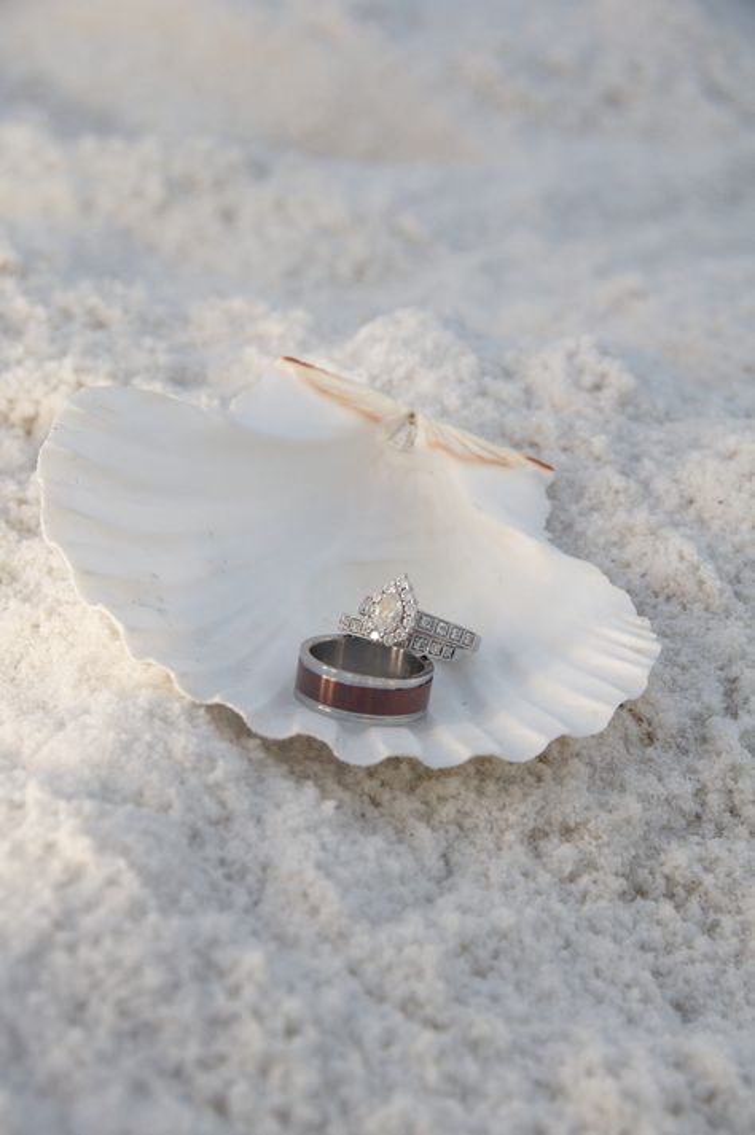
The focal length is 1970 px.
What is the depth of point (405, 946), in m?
0.261
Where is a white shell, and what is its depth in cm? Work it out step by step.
Position in the image: (322, 546)
Opposite edges: (40, 456), (647, 666)
Apparent span = √((647 − 40)² + (666 − 456)²) = 642 px
Actual span ≈ 10.2 cm
Depth = focal length × actual span / apparent span = 1970 × 10.2 / 642 = 31.3 cm
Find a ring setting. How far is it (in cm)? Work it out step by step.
Position in the image: (408, 624)
Opposite edges: (343, 615), (478, 648)
Apparent span = √((478 − 343)² + (648 − 615)²) = 139 px
Actual span ≈ 2.1 cm
Depth = focal length × actual span / apparent span = 1970 × 2.1 / 139 = 29.8 cm
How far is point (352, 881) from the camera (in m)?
0.270
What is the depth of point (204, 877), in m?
0.262
